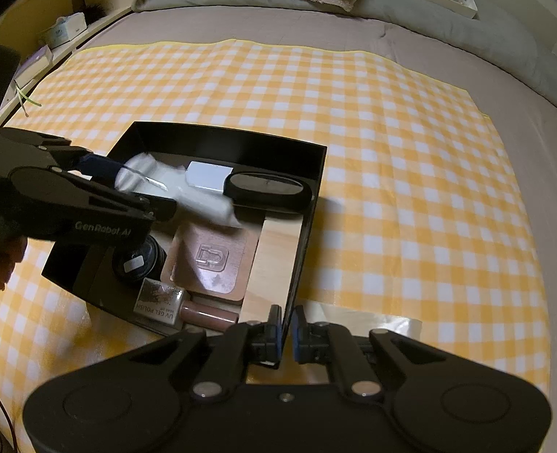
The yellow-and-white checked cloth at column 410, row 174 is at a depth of 0.302 metres.
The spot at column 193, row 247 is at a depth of 0.233 metres.
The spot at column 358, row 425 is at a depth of 0.044 metres.
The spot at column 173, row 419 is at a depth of 0.045 metres.
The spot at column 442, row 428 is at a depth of 0.038 metres.
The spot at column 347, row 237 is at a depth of 0.258 metres.
